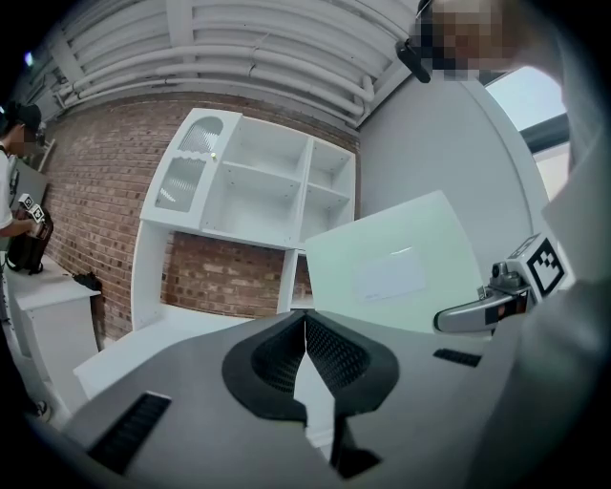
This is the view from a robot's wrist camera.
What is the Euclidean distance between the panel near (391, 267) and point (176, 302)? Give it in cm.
Approximately 108.0 cm.
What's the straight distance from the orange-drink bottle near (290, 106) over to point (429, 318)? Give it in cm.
Not in frame.
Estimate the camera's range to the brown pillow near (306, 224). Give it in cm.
No brown pillow visible.
